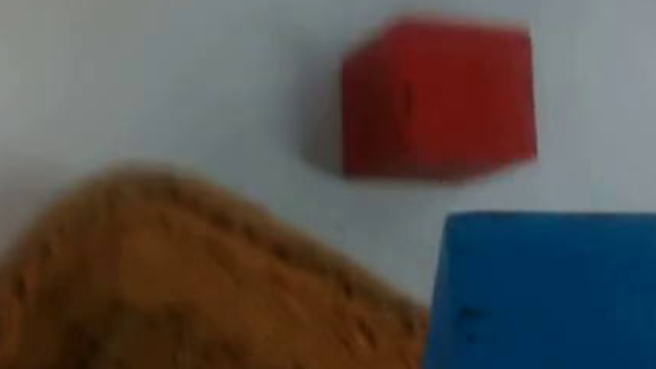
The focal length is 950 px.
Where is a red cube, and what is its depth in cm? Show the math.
Position in the image: (439, 92)
Edge pixels: (341, 100), (532, 100)
Apparent size = 532 − 341 = 191 px
True size ≈ 6.7 cm
Depth = focal length × true size / apparent size = 950 × 6.7 / 191 = 33.3 cm
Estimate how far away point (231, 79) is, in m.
0.339
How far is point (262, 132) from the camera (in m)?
0.340
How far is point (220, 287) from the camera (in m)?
0.274
